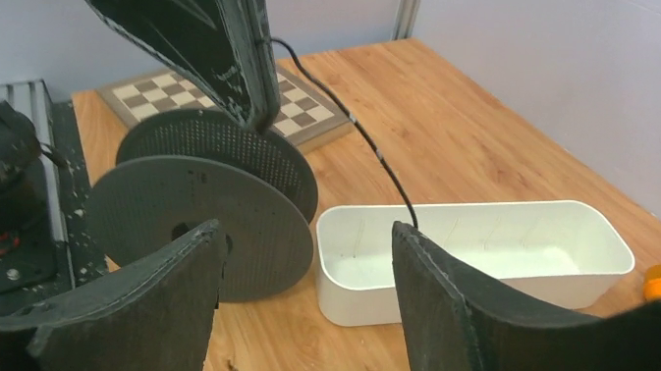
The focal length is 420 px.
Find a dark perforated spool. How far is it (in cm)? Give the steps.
Location: (192, 132)
Edges: (134, 127), (316, 182)
Size in pixels = sqrt((316 - 134)^2 + (182 - 127)^2) = 190 px
Actual size: about 16.8 cm
Distance from the camera = focal length * actual size / size in pixels = 420 * 16.8 / 190 = 37.1 cm
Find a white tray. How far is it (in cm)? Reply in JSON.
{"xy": [547, 245], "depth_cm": 53.8}
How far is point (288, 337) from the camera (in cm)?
42.3
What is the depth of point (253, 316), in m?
0.436
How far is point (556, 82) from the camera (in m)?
0.692
